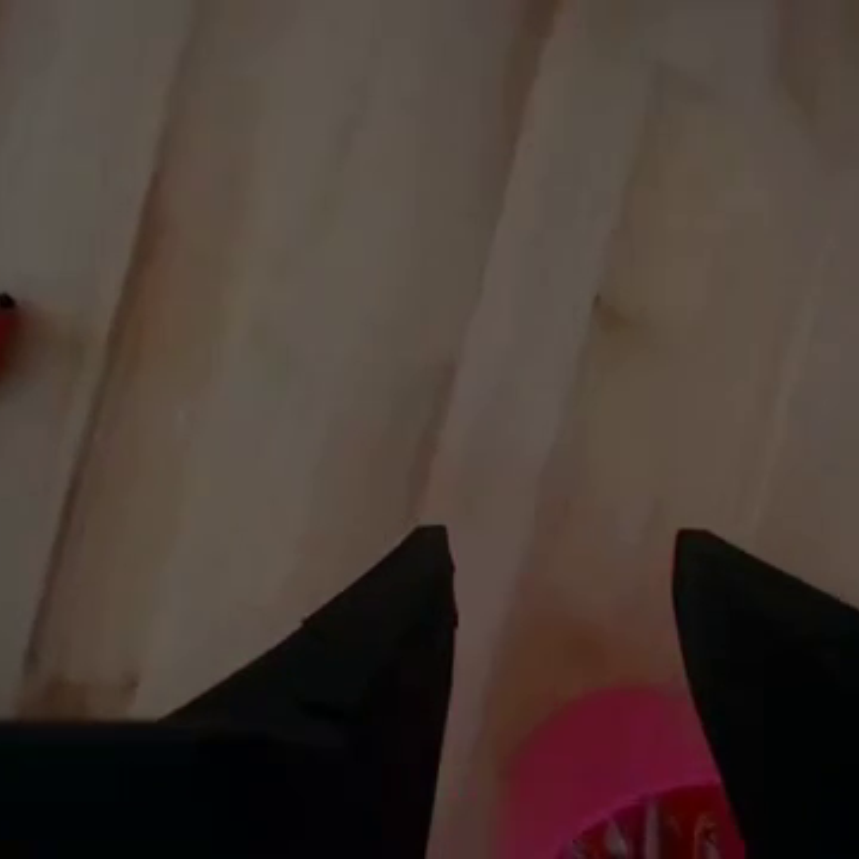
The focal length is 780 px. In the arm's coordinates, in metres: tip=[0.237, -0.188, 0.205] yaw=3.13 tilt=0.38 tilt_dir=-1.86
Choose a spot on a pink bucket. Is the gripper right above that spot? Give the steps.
Pink bucket: at (616, 752)
Spot straight below the gripper: (472, 493)
Error right in the image: about 0.040 m
Error up in the image: about -0.079 m
Image right, in the arm's axes = (cos(yaw), sin(yaw)) = (cos(3.13), sin(3.13)) = (-1.000, 0.012)
Image up, in the arm's axes = (-sin(yaw), cos(yaw)) = (-0.012, -1.000)
Move = error right * image right + error up * image up = 0.040 * (-1.000, 0.012) + (-0.079) * (-0.012, -1.000) = (-0.039, 0.079) m
Target = tip + move = (0.237, -0.188) + (-0.039, 0.079) = (0.198, -0.109) m
Length of the move = sqrt((-0.039)^2 + 0.079^2) = 0.088 m
Lined up (within 0.02 m)? 0.088 >= 0.02, so no
